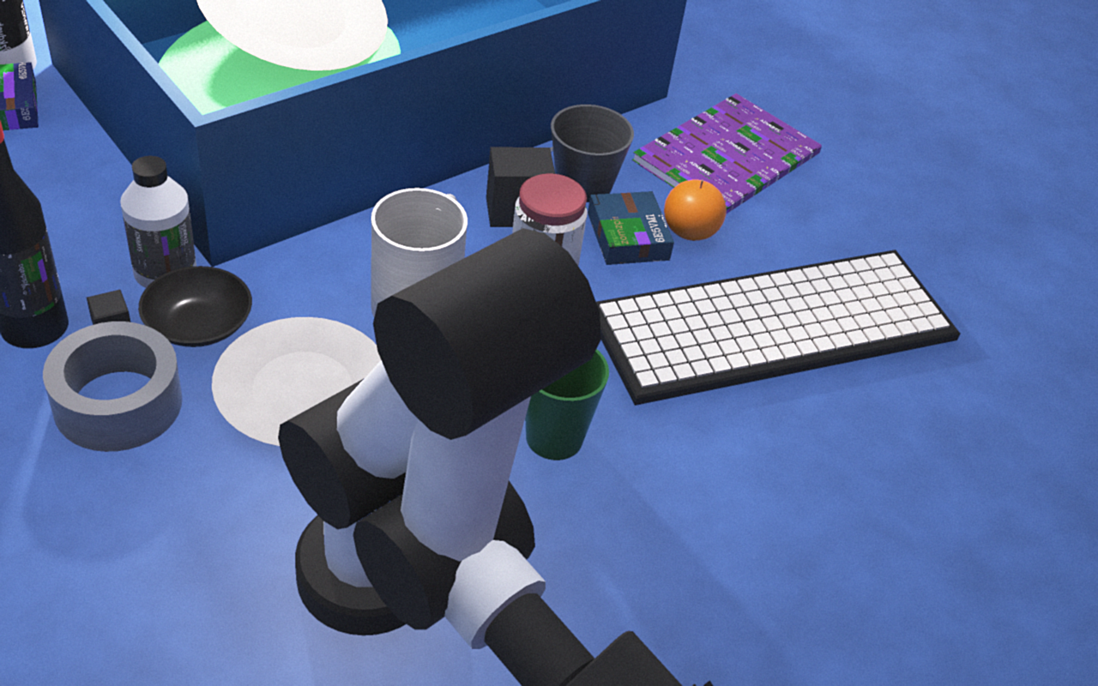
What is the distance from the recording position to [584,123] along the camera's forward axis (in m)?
1.376

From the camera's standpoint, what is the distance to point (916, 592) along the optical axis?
3.462 ft

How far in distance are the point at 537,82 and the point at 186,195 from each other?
0.405 m

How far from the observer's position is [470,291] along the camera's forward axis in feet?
2.143

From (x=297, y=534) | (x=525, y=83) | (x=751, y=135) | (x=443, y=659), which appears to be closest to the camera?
(x=443, y=659)

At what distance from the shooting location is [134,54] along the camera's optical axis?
1.182 m

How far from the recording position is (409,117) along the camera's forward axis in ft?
4.179

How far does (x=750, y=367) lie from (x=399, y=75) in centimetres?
44.5

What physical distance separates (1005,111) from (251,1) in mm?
932

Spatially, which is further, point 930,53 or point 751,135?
point 930,53

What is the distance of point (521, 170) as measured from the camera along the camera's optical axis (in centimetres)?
128.4

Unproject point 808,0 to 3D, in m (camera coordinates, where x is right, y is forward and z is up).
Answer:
(0.357, 1.723, 0.472)

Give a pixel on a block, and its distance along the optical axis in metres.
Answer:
[108,308], 1.142 metres

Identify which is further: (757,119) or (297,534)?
(757,119)

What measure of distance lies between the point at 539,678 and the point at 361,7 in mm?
915

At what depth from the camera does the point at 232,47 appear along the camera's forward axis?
143.8 cm

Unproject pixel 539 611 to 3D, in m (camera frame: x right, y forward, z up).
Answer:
(-0.006, 0.821, -0.176)

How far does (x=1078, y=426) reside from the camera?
1210 millimetres

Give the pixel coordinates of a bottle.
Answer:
[156, 222]
